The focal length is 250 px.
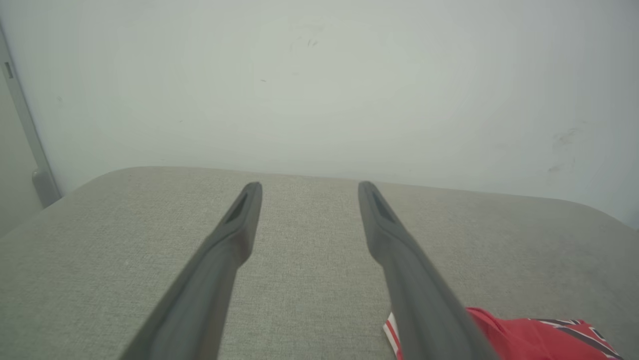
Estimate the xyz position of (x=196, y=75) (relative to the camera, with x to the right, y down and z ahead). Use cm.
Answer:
(-28.4, -22.5, 57.0)

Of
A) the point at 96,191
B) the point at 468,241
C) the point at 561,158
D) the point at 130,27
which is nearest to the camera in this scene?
the point at 468,241

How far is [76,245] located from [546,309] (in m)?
0.54

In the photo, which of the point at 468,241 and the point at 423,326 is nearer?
the point at 423,326

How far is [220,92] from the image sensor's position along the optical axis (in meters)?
0.59

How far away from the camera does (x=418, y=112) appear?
61.4 centimetres

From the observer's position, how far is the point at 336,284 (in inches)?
10.26

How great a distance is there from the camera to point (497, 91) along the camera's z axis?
59.5 centimetres

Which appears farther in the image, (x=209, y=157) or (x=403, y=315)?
(x=209, y=157)

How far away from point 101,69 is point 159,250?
1.793ft

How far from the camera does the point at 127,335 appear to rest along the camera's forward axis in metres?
0.20

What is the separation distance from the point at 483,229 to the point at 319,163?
40.4 centimetres

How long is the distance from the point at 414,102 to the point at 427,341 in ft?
2.06

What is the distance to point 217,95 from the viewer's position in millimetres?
590

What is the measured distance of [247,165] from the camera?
26.18 inches

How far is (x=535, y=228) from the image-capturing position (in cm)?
39.7

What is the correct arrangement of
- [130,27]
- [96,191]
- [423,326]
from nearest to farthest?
[423,326] < [96,191] < [130,27]

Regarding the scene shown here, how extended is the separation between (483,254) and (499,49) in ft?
1.65

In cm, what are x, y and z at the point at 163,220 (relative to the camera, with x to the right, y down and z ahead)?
(-20.8, 6.7, 32.7)

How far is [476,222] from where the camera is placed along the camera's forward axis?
394 millimetres

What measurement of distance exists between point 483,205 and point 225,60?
2.037ft

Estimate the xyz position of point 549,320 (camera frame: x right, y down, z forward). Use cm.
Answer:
(24.1, 15.7, 23.8)
